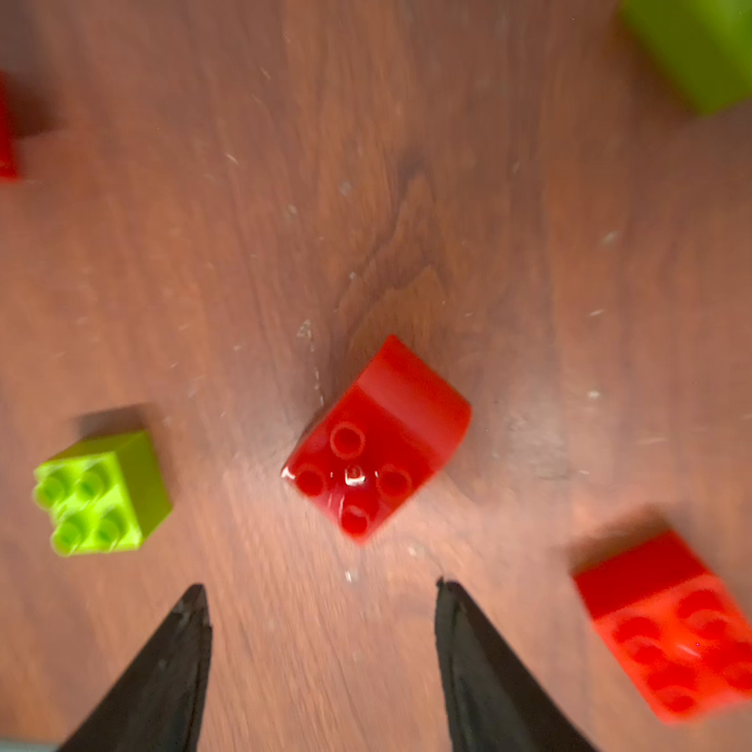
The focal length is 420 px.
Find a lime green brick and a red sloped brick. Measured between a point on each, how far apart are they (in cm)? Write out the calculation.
Lime green brick: at (101, 490), depth ≈ 13.6 cm
Red sloped brick: at (375, 442), depth ≈ 11.2 cm
Difference in the image plane ≈ 8.7 cm
Depth difference = 13.6 - 11.2 = 2.4 cm
Straight-line distance = √(difference in the image plane² + depth difference²) = √(8.7² + 2.4²) = 9.0 cm
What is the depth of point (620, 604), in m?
0.115
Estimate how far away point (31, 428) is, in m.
0.164
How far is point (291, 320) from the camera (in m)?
0.134
